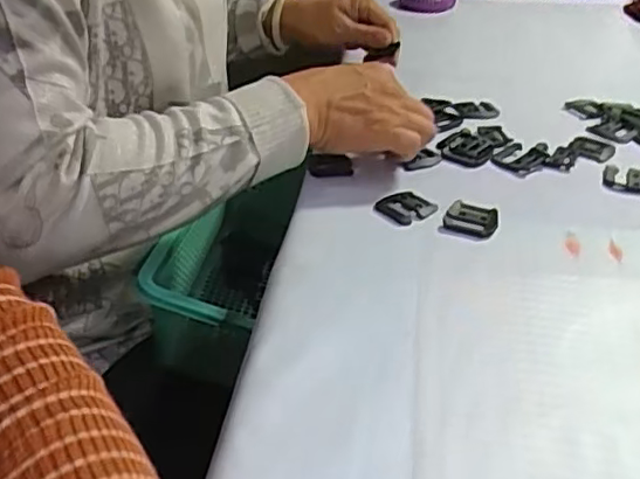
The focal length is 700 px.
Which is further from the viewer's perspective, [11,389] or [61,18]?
[61,18]

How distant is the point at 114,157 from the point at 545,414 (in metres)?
0.284

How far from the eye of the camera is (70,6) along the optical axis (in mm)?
422

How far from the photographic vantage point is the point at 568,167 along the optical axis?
617 mm

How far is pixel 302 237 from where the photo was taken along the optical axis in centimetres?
51.3

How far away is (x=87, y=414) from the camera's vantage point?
10.21 inches

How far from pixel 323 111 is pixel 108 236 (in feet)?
0.683

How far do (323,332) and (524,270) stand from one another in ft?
0.497

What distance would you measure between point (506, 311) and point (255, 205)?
40.5cm

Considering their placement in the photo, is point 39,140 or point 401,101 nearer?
point 39,140

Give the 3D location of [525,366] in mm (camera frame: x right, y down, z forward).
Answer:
(114, 70, 395)

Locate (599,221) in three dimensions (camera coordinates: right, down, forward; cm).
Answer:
(21.0, -1.4, 53.9)

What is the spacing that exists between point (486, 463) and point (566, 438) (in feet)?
0.152

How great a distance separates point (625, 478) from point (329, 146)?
33.3 centimetres

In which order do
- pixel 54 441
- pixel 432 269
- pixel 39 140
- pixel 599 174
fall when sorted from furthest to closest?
pixel 599 174
pixel 432 269
pixel 39 140
pixel 54 441

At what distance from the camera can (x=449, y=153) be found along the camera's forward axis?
637mm

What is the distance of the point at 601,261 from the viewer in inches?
19.58

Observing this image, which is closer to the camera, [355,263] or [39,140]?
[39,140]

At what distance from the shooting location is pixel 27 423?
0.812ft

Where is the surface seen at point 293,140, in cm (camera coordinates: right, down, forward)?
(-2.0, -7.2, 51.3)

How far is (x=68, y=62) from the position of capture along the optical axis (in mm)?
418

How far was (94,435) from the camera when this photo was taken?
252 millimetres

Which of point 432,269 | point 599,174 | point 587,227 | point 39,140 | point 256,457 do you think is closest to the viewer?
point 256,457
